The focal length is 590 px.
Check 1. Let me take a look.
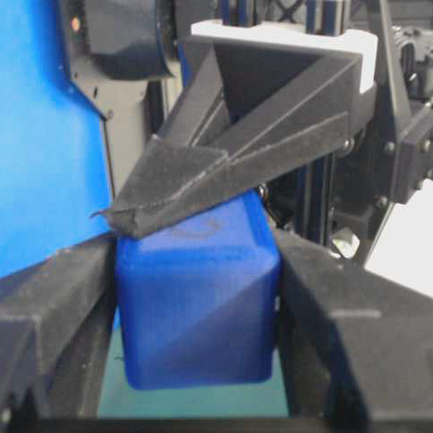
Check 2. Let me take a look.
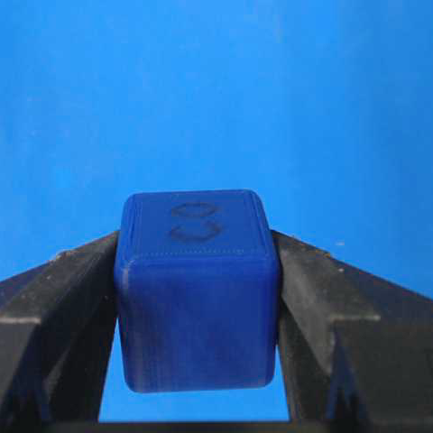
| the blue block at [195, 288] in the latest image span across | 1.3 inches |
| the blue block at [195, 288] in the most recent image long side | 1.9 inches |
